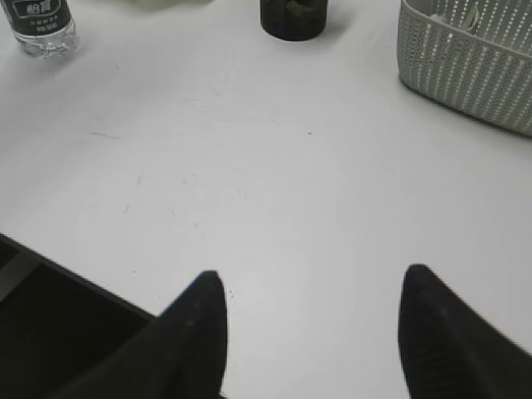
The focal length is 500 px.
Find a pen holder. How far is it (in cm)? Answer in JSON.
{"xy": [293, 2], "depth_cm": 53.3}
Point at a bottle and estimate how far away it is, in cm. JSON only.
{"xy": [37, 16], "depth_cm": 47.7}
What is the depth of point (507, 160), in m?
0.472
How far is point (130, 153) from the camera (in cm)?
44.5
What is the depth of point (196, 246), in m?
0.392
